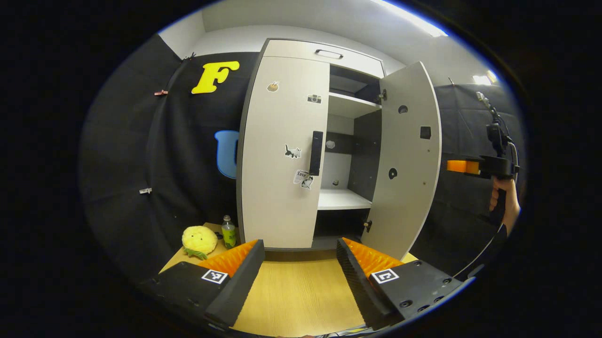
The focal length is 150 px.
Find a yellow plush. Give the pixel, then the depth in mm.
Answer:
(200, 241), 476 mm

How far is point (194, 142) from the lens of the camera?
2.414 feet

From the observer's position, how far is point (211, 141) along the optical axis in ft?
2.501

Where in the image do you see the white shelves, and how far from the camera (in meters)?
(342, 199), 0.606 meters

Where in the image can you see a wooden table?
(297,296)

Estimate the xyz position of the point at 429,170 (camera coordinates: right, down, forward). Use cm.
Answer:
(34.1, -0.3, 29.0)

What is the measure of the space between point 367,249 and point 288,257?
2.201ft

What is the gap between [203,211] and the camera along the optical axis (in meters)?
0.812

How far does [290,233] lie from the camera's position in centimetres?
50.5

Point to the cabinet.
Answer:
(329,51)

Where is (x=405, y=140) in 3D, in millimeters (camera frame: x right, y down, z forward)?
(330, -111, 382)

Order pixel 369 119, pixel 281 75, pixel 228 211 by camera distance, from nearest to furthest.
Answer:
pixel 281 75 → pixel 369 119 → pixel 228 211

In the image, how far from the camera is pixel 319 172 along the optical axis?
0.443m

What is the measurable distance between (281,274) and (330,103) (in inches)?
33.85

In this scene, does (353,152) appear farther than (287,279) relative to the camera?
Yes

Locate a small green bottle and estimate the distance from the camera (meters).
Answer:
(228, 232), 0.586 meters

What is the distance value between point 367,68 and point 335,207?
0.675 m

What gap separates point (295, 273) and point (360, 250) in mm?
599

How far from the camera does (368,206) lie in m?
0.558

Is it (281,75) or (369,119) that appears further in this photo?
(369,119)

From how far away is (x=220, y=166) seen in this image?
79.5 centimetres

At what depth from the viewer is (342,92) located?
69.0cm
